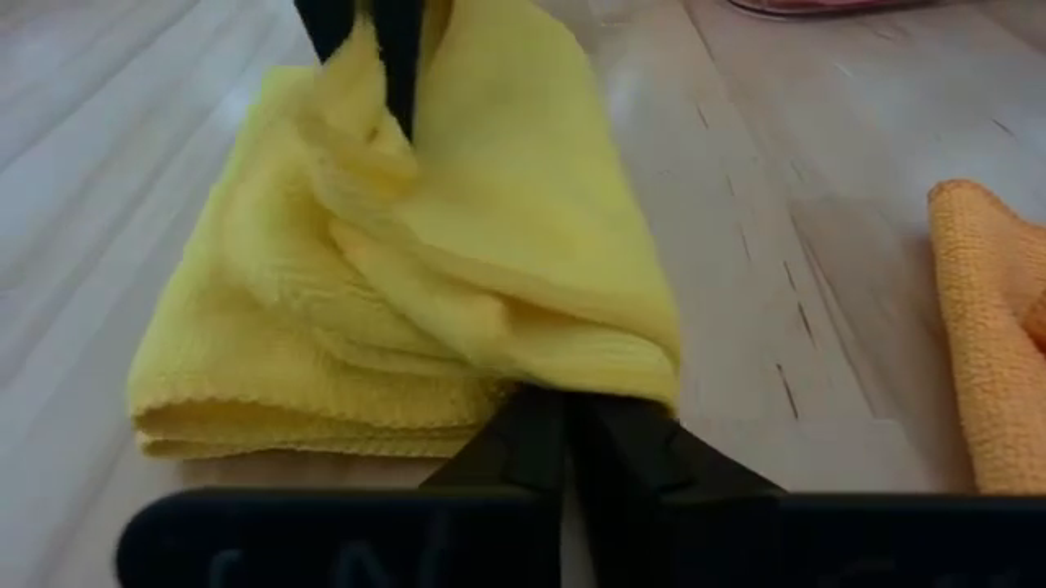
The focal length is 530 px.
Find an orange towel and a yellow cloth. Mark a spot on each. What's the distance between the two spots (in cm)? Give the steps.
Orange towel: pixel (989, 245), depth ≈ 12.5 cm
Yellow cloth: pixel (409, 275), depth ≈ 9.6 cm
Gap in the image plane ≈ 13.2 cm
Depth gap = 12.5 - 9.6 = 2.9 cm
Straight-line distance = √(gap in the image plane² + depth gap²) = √(13.2² + 2.9²) = 13.5 cm
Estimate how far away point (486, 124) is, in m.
0.137
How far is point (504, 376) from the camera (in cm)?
9.8
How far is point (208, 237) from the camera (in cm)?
11.2
